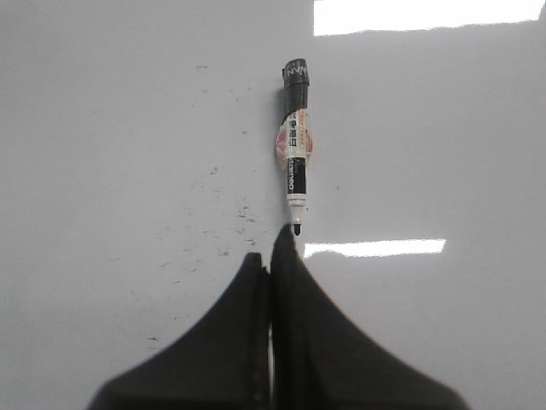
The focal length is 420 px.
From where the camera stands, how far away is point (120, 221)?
0.332 m

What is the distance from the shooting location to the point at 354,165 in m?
0.342

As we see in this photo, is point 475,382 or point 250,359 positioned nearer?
point 250,359

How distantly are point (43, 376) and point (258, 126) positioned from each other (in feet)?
0.814

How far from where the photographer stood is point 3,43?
364 millimetres

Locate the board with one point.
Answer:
[110, 128]

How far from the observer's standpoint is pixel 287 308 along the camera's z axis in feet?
0.311

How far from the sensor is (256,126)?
348 millimetres

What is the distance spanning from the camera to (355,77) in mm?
357

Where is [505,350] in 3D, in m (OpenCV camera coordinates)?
(0.172, 0.122, 0.313)

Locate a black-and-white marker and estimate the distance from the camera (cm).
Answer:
[296, 146], 31.8 cm

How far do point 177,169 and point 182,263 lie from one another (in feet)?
0.248

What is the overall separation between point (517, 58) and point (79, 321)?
0.414 m

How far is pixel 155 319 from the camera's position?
317 millimetres

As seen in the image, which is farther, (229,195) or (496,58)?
(496,58)

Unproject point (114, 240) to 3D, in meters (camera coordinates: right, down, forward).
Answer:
(-0.124, 0.043, 0.329)

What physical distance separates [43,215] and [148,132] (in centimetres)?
10.4

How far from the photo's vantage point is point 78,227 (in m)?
0.331

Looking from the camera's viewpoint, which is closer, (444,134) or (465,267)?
(465,267)
